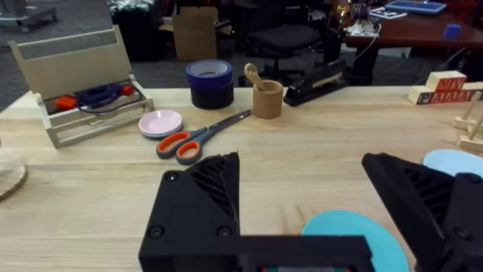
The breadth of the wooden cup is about 5.6 cm.
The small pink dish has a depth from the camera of 52.7 cm.
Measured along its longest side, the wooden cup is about 7.9 cm.
